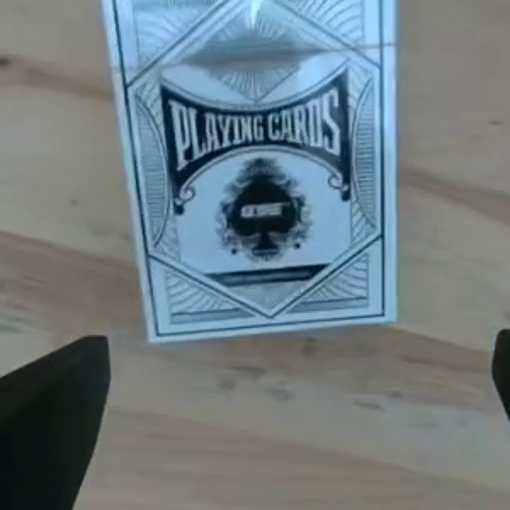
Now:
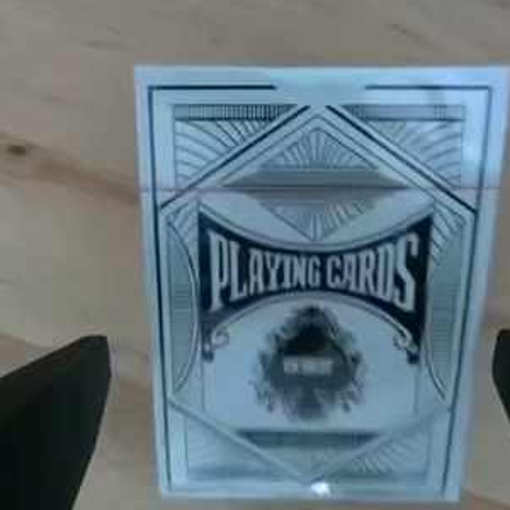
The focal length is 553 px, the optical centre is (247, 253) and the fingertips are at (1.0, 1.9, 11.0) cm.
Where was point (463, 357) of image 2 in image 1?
[385, 191]
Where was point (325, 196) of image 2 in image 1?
[261, 63]
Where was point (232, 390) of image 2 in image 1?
[201, 238]
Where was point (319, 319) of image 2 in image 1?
[266, 168]
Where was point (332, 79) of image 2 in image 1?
out of view
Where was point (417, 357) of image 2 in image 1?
[348, 194]
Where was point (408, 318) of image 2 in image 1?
[338, 161]
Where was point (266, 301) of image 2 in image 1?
[222, 157]
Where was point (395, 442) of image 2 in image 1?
[339, 272]
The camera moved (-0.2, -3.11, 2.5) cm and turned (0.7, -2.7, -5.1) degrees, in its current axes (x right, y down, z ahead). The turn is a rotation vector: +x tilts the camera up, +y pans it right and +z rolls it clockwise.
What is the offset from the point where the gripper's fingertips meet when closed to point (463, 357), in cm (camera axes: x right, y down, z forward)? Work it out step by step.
In image 1: (385, 191)
Lens distortion: small
Without the rotation = (385, 191) rotated by (-0.7, 2.7, 5.1) degrees = (418, 211)
Parallax in y = 211 - 357 = -146 px
Pixels from centre = 211 - 253 = -42 px
Depth = (focal length * move down - pixels from centre * move ahead) / parallax = (553 * (-3.11) - (-42) * 2.5) / (-146) = (-1719.83 - (-105)) / (-146) = -1614.83 / (-146) = 11.1 cm
Right of the camera = (x - centre x) * depth / focal length = (463 - 247) * 11.1 / 553 = 4.3 cm
Down from the camera = (y - centre y) * depth / focal length = (357 - 253) * 11.1 / 553 = 2.1 cm
Offset = (right, down, depth) - fingertips = (4.3, 2.1, 11.1) - (1.0, 1.9, 11.0) = (3.3, 0.2, 0.1) cm
Is that point where the fingertips would close? maybe
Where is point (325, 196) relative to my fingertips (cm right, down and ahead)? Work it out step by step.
In image 1: (261, 63)
Lens distortion: small
Without the rotation = (261, 63) rotated by (-0.7, 2.7, 5.1) degrees = (304, 73)
Parallax in y = 73 - 196 = -123 px
Pixels from centre = 73 - 253 = -180 px
Depth = (focal length * move down - pixels from centre * move ahead) / parallax = (553 * (-3.11) - (-180) * 2.5) / (-123) = (-1719.83 - (-450)) / (-123) = -1269.83 / (-123) = 10.3 cm
Right of the camera = (x - centre x) * depth / focal length = (325 - 247) * 10.3 / 553 = 1.5 cm
Down from the camera = (y - centre y) * depth / focal length = (196 - 253) * 10.3 / 553 = -1.1 cm
Offset = (right, down, depth) - fingertips = (1.5, -1.1, 10.3) - (1.0, 1.9, 11.0) = (0.5, -3.0, -0.7) cm
Is that point where the fingertips would close? no
